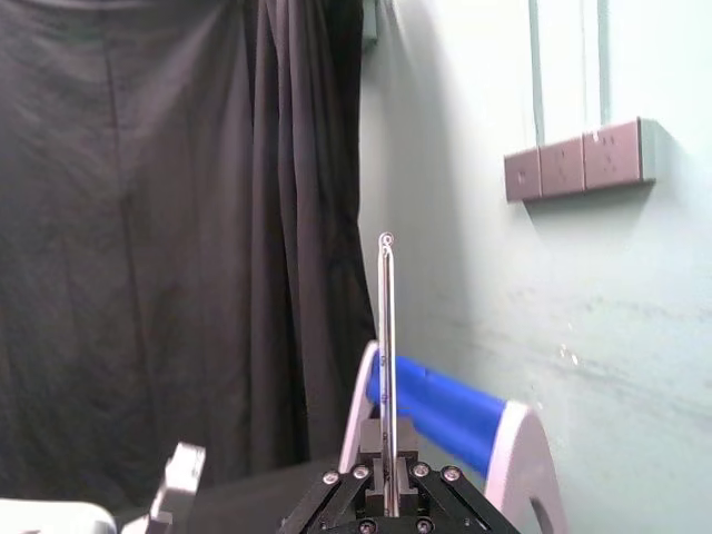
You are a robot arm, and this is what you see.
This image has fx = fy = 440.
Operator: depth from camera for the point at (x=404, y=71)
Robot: ~1.191 m
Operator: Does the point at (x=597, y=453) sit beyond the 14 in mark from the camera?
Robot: yes
